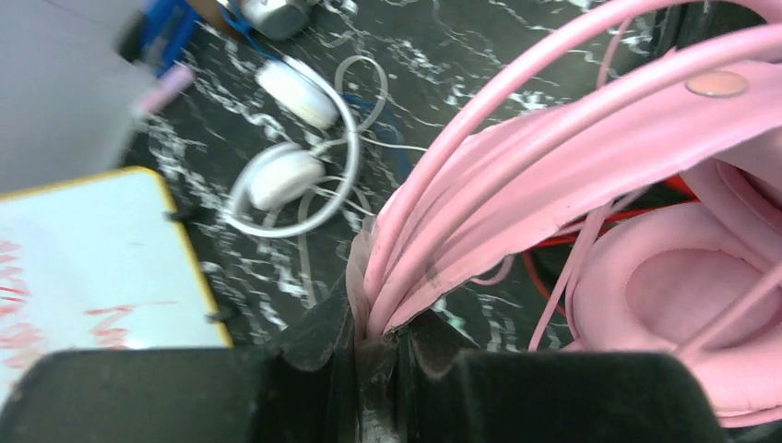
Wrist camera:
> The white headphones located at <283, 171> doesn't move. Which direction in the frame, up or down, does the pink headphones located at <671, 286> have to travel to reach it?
Up.
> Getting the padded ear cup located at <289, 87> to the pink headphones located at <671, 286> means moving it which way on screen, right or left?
Right.
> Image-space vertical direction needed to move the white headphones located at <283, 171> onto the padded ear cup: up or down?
Up.
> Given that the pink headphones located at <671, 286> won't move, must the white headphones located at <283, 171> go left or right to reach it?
Right.
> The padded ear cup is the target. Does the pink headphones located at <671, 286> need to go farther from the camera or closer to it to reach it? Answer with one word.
Farther.
